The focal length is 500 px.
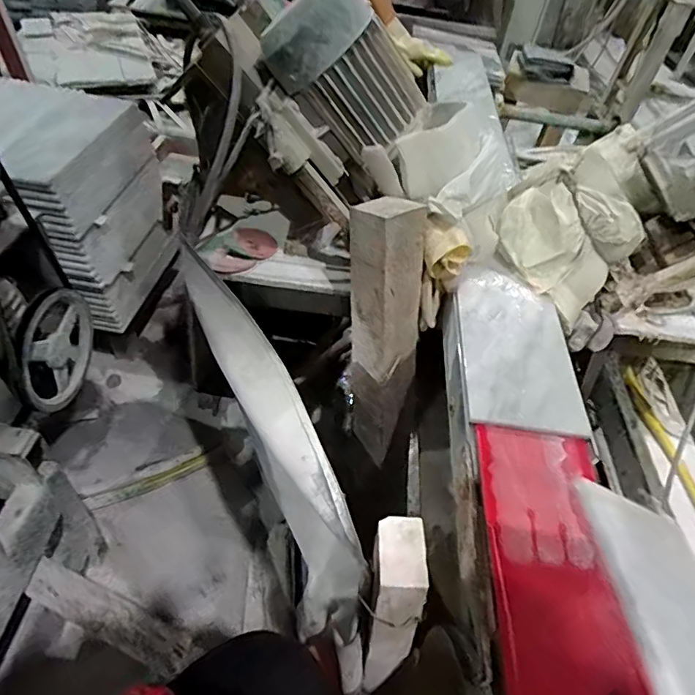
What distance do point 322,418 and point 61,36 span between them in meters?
1.323

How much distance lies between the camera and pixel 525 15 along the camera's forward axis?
7.886ft

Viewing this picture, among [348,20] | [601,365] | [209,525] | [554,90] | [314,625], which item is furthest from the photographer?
[554,90]

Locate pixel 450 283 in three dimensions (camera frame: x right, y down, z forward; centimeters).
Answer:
(15.5, -9.7, 76.2)

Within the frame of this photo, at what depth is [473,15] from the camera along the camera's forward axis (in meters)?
2.278

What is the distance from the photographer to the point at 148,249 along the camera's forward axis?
4.155ft

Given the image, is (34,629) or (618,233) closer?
(618,233)

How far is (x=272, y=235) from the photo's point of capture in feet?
2.932

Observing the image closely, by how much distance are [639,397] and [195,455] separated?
1.337 m

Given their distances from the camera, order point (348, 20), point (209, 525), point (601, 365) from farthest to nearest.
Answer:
point (601, 365)
point (209, 525)
point (348, 20)

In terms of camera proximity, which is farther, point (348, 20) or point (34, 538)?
point (34, 538)

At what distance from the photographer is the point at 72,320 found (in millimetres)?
835

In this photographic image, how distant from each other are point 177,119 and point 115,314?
1062 mm

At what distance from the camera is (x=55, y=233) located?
1022 millimetres

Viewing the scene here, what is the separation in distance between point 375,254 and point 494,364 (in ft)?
0.731

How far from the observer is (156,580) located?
1.107m

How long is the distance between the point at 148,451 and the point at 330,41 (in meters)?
1.034

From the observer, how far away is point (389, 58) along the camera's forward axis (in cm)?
68.4

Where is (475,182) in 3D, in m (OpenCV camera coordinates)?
(0.184, -0.237, 0.726)

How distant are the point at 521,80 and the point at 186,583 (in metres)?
1.795

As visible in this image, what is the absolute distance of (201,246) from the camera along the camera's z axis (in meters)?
0.829

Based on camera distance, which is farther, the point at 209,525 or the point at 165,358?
the point at 165,358

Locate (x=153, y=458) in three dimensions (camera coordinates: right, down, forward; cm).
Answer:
(-48.3, 27.6, 125.5)
